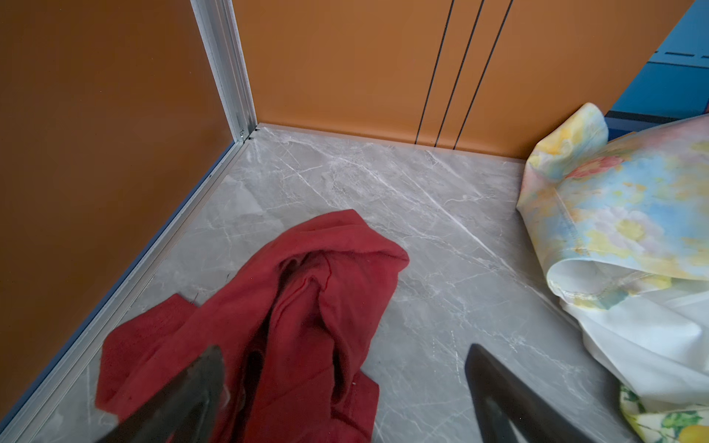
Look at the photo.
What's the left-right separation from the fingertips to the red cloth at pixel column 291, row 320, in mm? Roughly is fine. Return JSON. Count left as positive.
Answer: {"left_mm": 30}
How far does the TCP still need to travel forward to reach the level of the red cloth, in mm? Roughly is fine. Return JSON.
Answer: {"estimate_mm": 41}
